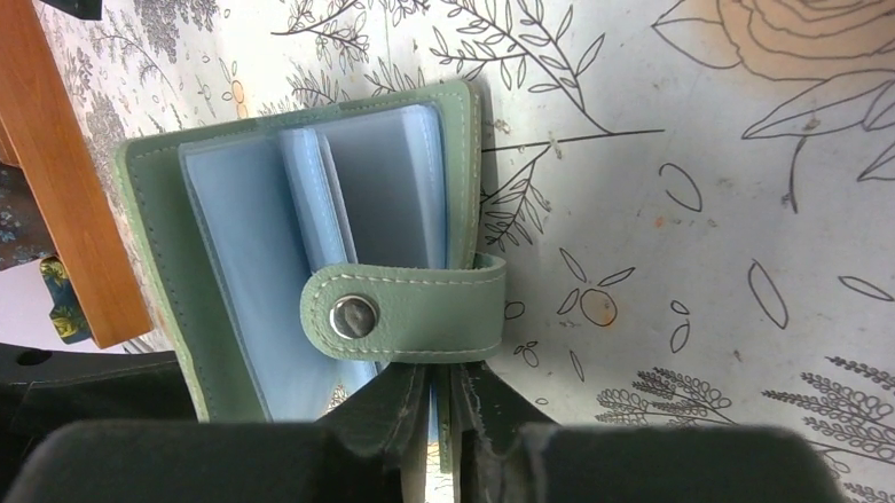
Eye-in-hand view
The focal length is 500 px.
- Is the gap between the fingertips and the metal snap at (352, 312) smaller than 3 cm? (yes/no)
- No
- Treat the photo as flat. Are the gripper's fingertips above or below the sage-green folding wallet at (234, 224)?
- Below
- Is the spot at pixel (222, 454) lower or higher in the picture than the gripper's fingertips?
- Lower
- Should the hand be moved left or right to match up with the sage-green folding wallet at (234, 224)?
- Left
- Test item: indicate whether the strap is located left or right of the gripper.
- Left
